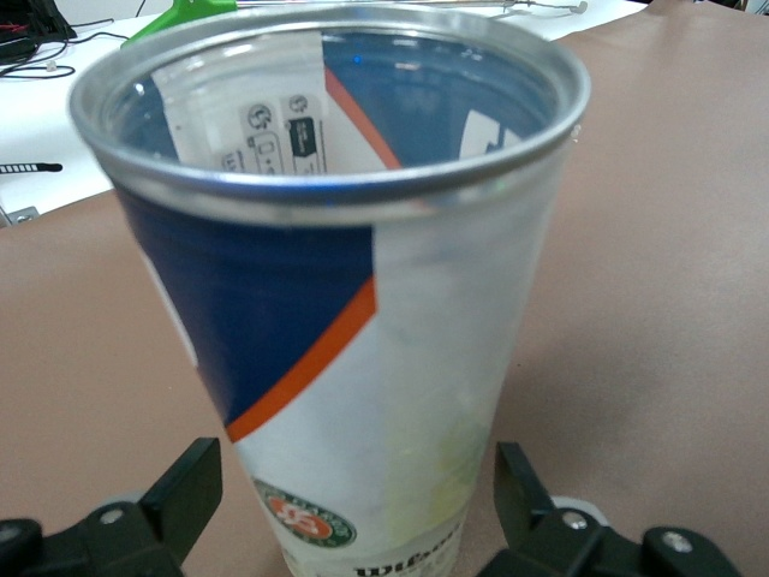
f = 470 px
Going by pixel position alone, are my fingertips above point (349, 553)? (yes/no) Yes
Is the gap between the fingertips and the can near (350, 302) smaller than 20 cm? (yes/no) Yes
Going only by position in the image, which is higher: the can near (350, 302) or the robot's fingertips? The can near (350, 302)
